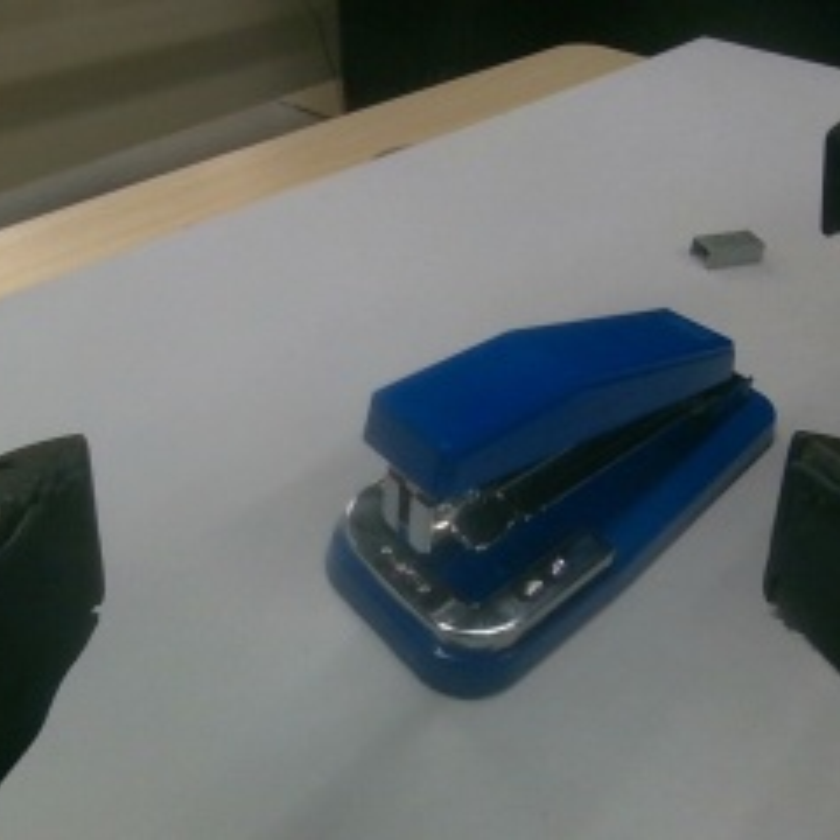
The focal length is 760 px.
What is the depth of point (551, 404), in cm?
15.4
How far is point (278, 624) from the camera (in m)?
0.181
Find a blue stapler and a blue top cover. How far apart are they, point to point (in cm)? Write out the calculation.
Blue stapler: at (561, 442), depth ≈ 16.2 cm
Blue top cover: at (551, 383), depth ≈ 15.7 cm
Gap across the image ≈ 1.3 cm
Depth gap = 16.2 - 15.7 = 0.5 cm
Distance = √(gap across the image² + depth gap²) = √(1.3² + 0.5²) = 1.4 cm
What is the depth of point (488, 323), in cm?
27.0
